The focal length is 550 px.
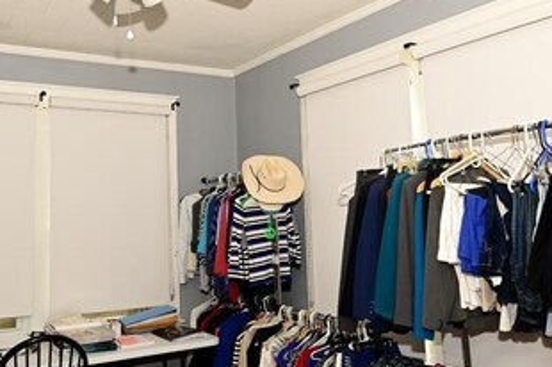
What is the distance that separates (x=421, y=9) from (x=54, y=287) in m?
2.86

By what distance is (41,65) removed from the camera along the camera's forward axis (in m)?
3.84

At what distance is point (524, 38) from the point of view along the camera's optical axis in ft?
8.42

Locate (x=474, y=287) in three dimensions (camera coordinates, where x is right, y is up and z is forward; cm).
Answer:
(78, -42, 220)

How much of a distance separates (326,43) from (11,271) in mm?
2544

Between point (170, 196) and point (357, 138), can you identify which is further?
point (170, 196)

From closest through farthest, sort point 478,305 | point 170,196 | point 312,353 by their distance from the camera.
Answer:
point 478,305 → point 312,353 → point 170,196

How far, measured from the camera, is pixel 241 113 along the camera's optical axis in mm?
4540

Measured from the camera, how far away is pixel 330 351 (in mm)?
2757

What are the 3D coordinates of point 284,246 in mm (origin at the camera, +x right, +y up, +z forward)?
(47, -425, 3623)

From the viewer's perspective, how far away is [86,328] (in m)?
3.45

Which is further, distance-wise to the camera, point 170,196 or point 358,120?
point 170,196

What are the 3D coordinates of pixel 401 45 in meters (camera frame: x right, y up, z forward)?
(0.66, 0.72, 3.08)

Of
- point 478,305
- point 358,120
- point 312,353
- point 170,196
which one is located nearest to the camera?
point 478,305

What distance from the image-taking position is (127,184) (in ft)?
13.3

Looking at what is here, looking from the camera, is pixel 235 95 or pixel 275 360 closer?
pixel 275 360

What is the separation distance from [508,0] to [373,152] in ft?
3.30

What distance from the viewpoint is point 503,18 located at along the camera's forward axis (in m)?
2.62

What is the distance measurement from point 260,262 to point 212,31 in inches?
59.9

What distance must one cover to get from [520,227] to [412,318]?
22.1 inches

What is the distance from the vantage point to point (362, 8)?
11.0 feet

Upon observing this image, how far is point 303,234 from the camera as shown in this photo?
3.77 metres

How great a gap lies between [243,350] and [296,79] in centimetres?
185
